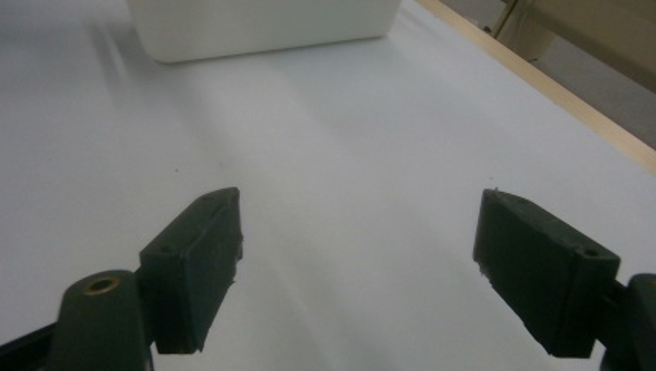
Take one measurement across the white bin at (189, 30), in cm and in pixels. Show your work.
Actual span: about 24.7 cm
Edge pixels: (138, 30), (386, 30)
Apparent span = 386 - 138 = 248 px
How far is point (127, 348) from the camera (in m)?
0.048
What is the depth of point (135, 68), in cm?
28.1
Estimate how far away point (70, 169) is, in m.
0.212
